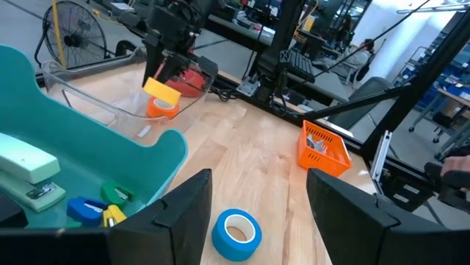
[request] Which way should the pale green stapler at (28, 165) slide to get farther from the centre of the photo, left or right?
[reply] left
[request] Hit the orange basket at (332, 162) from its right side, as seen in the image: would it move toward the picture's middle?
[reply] yes
